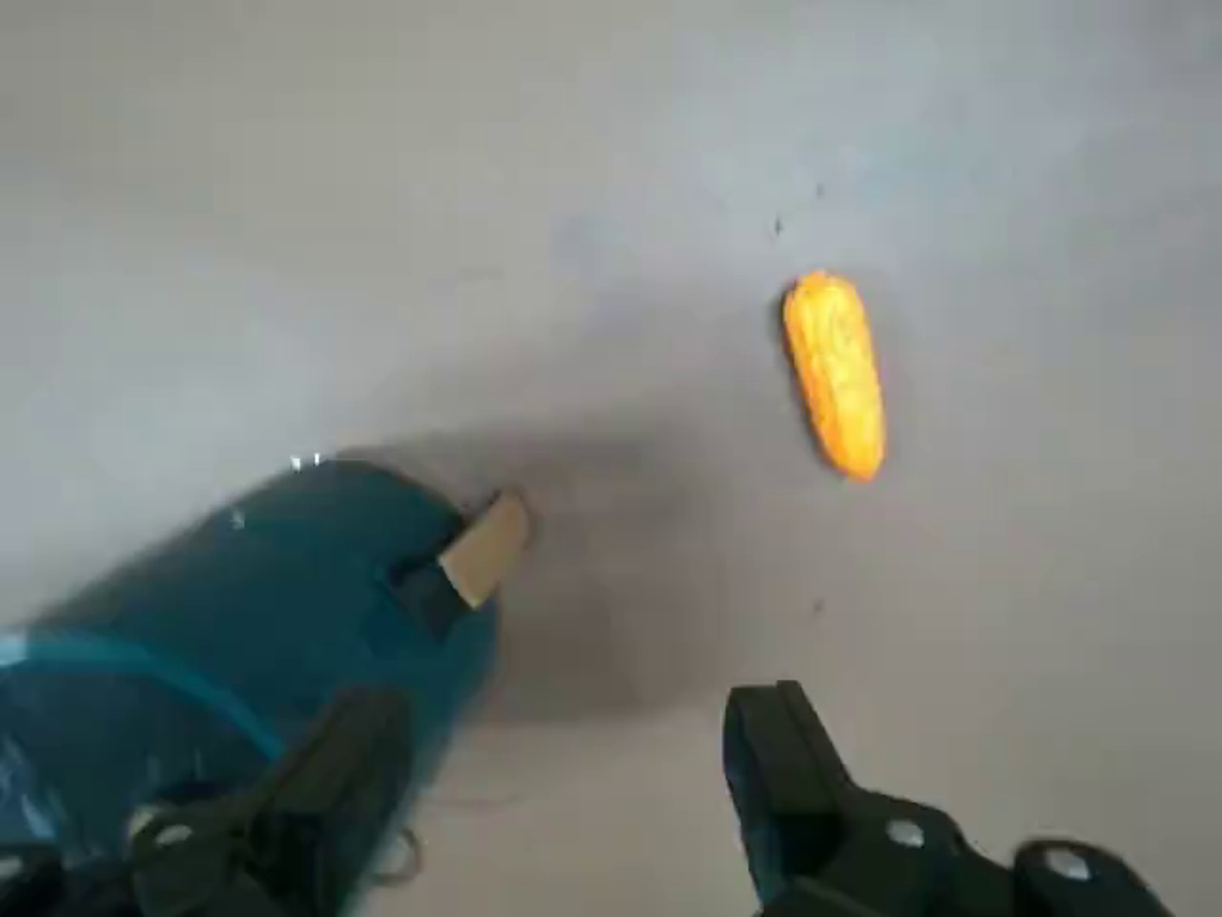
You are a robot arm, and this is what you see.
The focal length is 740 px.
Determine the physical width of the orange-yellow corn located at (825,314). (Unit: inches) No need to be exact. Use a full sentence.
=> Measured across, the orange-yellow corn located at (825,314) comes to 2 in.
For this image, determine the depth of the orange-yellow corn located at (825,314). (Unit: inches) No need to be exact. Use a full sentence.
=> The orange-yellow corn located at (825,314) appears at a camera distance of 17 in.
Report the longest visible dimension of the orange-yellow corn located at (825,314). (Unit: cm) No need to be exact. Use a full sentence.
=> The estimated length of the orange-yellow corn located at (825,314) is 14 cm.
